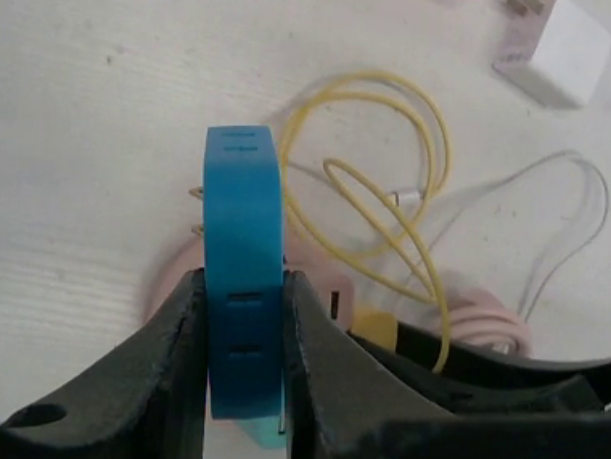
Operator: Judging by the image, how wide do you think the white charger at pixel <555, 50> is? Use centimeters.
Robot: Around 6.4 cm.
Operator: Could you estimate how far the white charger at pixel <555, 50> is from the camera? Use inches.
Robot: Around 14.4 in.
